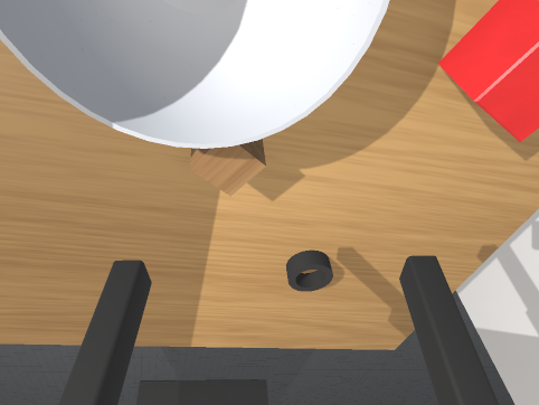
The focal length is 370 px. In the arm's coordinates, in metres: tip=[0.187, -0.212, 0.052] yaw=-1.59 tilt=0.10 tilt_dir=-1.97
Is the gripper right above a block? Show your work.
Block: at (228, 165)
Where the gripper would land: (253, 98)
Error right in the picture ~ -0.020 m
Error up in the picture ~ -0.027 m
Picture right, in the arm's axes = (cos(yaw), sin(yaw)) = (cos(-1.59), sin(-1.59)) = (-0.019, -1.000)
Picture up, in the arm's axes = (-sin(yaw), cos(yaw)) = (1.000, -0.019)
Move = error right * picture right + error up * picture up = -0.020 * (-0.019, -1.000) + (-0.027) * (1.000, -0.019) = (-0.027, 0.021) m
Target = tip + move = (0.187, -0.212) + (-0.027, 0.021) = (0.160, -0.191) m
Distance to move = sqrt((-0.027)**2 + 0.021**2) = 0.034 m
Lined up (within 0.02 m)? 0.034 >= 0.02, so no
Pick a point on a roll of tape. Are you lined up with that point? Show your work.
Roll of tape: at (311, 278)
Where the gripper would land: (253, 98)
Error right in the picture ~ 0.053 m
Error up in the picture ~ -0.209 m
Picture right, in the arm's axes = (cos(yaw), sin(yaw)) = (cos(-1.59), sin(-1.59)) = (-0.019, -1.000)
Picture up, in the arm's axes = (-sin(yaw), cos(yaw)) = (1.000, -0.019)
Move = error right * picture right + error up * picture up = 0.053 * (-0.019, -1.000) + (-0.209) * (1.000, -0.019) = (-0.210, -0.049) m
Target = tip + move = (0.187, -0.212) + (-0.210, -0.049) = (-0.023, -0.261) m
Distance to move = sqrt((-0.210)**2 + (-0.049)**2) = 0.216 m
Lined up (within 0.02 m)? 0.216 >= 0.02, so no
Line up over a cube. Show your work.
Cube: at (523, 63)
Where the gripper would land: (253, 98)
Error right in the picture ~ 0.144 m
Error up in the picture ~ 0.040 m
Picture right, in the arm's axes = (cos(yaw), sin(yaw)) = (cos(-1.59), sin(-1.59)) = (-0.019, -1.000)
Picture up, in the arm's axes = (-sin(yaw), cos(yaw)) = (1.000, -0.019)
Move = error right * picture right + error up * picture up = 0.144 * (-0.019, -1.000) + 0.040 * (1.000, -0.019) = (0.037, -0.145) m
Target = tip + move = (0.187, -0.212) + (0.037, -0.145) = (0.224, -0.357) m
Distance to move = sqrt(0.037**2 + (-0.145)**2) = 0.150 m
Lined up already (within 0.02 m)? 0.150 >= 0.02, so no
